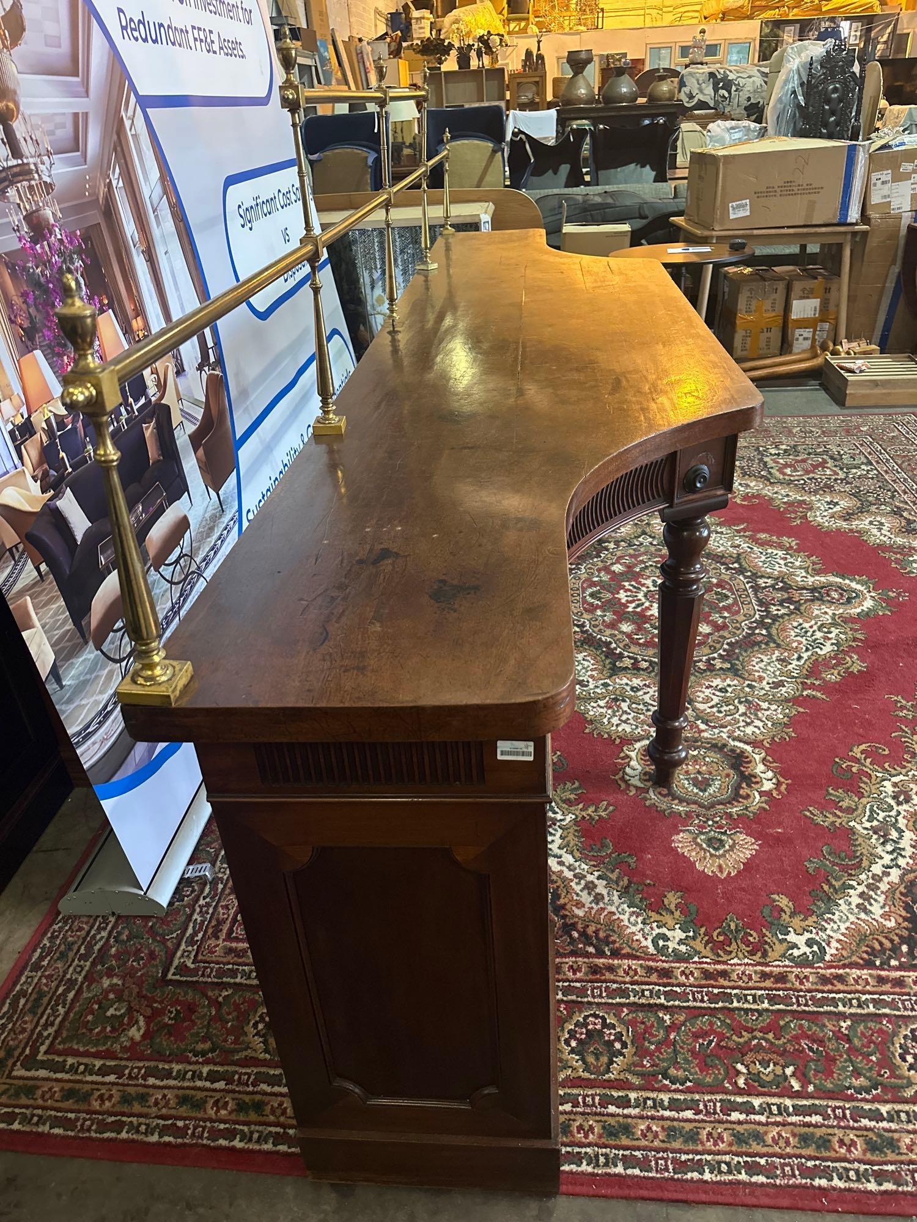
depth from camera for the point at (472, 605)
Answer: 2.01 m
By how much does the camera's distance to the point at (300, 810) exceed its distance to the brass gallery rail at (131, 362)?
Answer: 0.30 m
How far back from the lens is the point at (495, 765)?
Answer: 1.97 m
Depth reading at the point at (379, 973)?
Answer: 2.28 m
